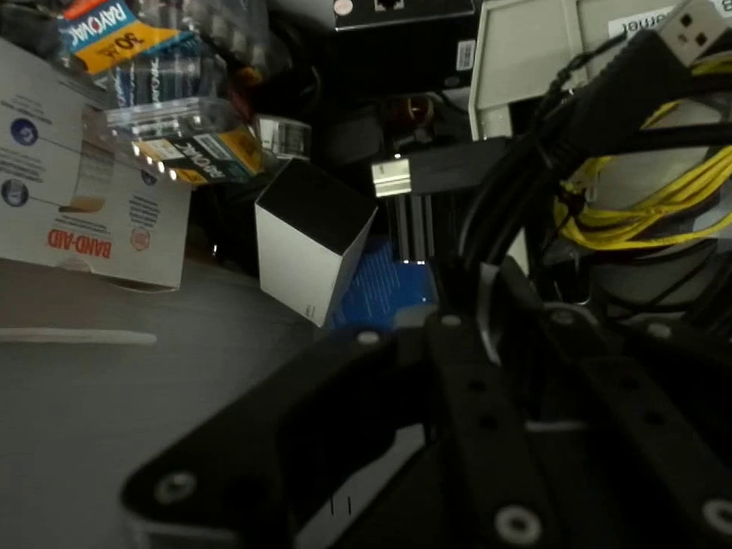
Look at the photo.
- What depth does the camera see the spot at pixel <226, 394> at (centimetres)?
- 46.2 centimetres
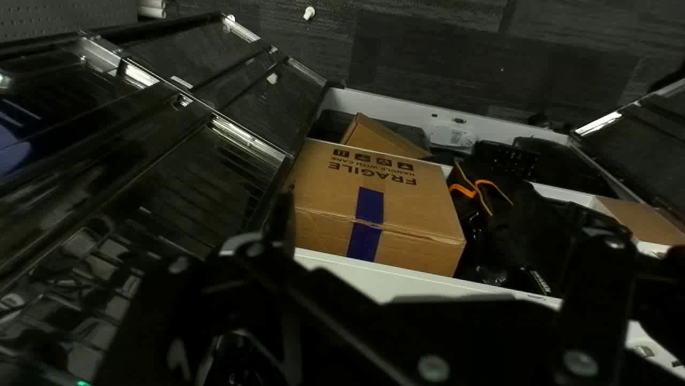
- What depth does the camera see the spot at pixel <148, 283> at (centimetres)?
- 10.0 centimetres
